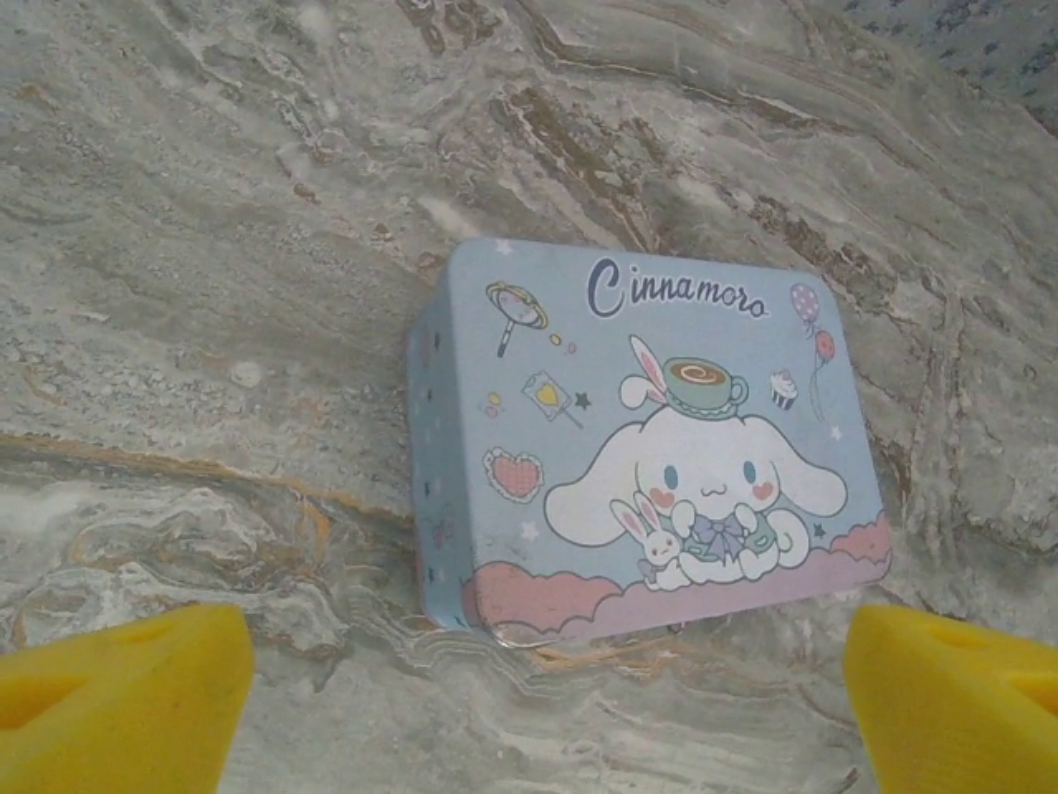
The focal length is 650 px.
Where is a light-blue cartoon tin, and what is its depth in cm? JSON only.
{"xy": [640, 454], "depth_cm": 21.9}
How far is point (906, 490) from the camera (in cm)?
38.2
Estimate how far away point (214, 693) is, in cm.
8.5
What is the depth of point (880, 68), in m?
0.49
